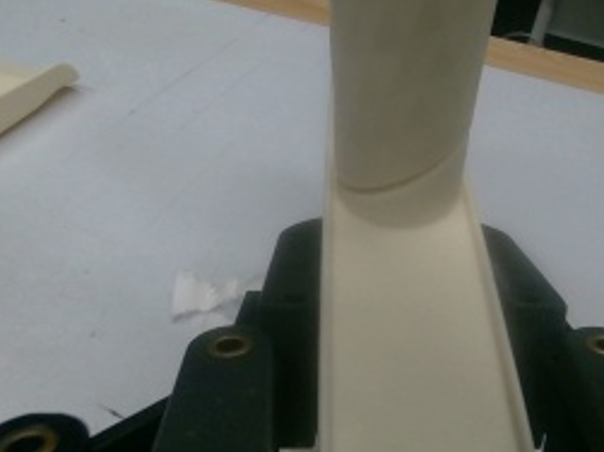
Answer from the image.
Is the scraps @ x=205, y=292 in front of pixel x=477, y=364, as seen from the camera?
no
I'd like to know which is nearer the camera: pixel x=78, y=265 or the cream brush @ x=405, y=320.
cream brush @ x=405, y=320
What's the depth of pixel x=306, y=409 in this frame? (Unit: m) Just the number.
0.077
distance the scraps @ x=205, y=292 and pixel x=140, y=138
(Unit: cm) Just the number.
10.6
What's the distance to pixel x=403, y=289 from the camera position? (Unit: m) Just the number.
0.083
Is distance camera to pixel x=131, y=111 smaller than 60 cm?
yes
